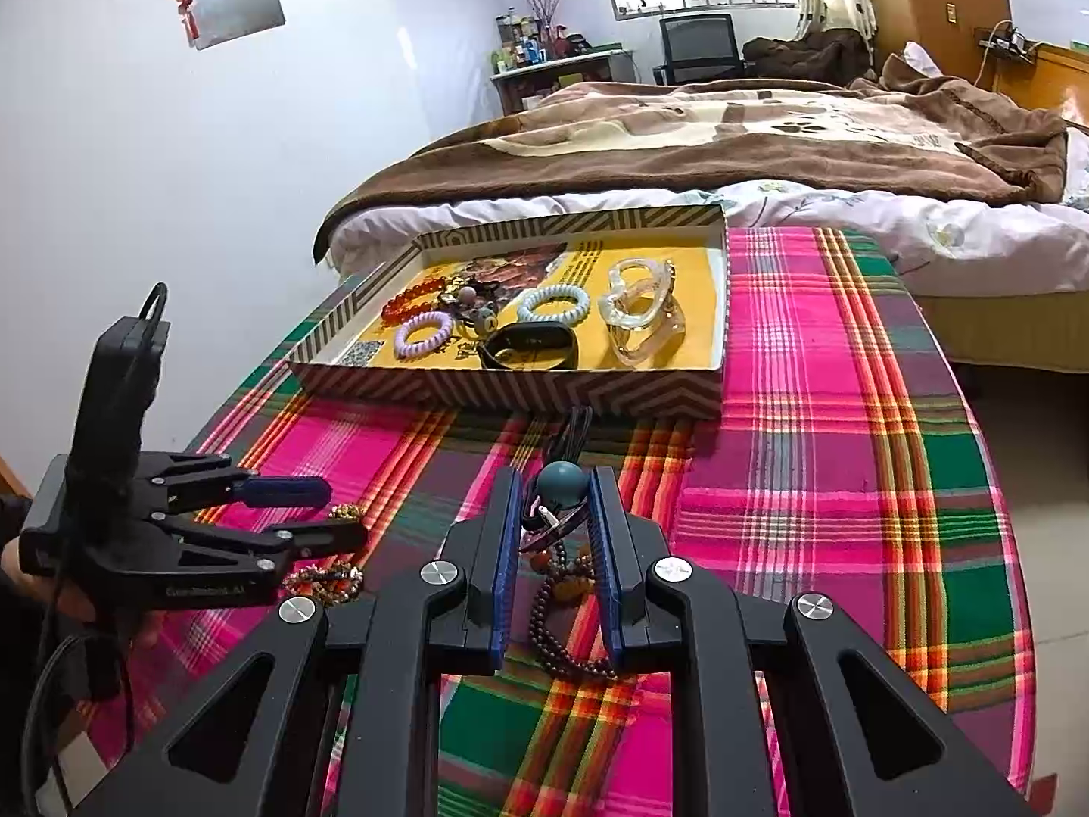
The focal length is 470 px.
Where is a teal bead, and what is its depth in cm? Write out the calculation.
Position in the image: (559, 484)
Edges: (562, 461), (562, 508)
Size in pixels = 508 − 461 = 47 px
True size ≈ 1.2 cm
Distance from the camera = focal length × true size ÷ size in pixels = 470 × 1.2 ÷ 47 = 12.0 cm
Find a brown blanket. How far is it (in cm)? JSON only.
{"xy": [908, 135], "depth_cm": 80.9}
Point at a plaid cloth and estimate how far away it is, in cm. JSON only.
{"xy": [845, 477], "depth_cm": 18.5}
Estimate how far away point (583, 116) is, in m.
1.171
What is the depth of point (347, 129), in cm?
155.3
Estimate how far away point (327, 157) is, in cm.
149.5
